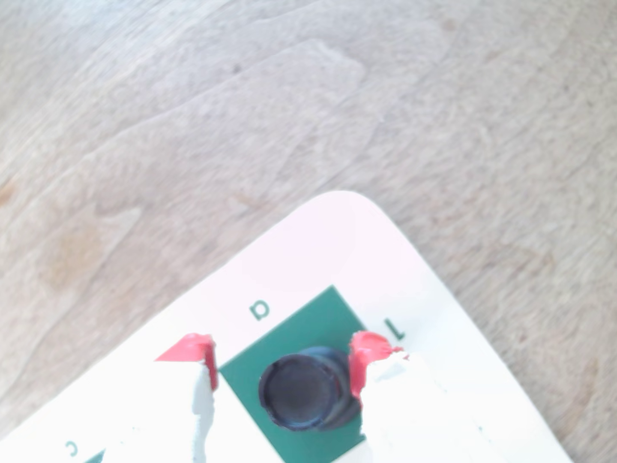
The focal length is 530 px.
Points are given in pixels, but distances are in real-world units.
[INFO] Euclidean distance pixel (x=46, y=203) to pixel (x=409, y=264): 0.121 m
[INFO] pixel (x=174, y=190) camera depth: 0.154 m
[INFO] distance from camera to pixel (x=46, y=203): 0.162 m
[INFO] viewer distance to pixel (x=406, y=327): 0.130 m
[INFO] pixel (x=547, y=173) depth value: 0.135 m
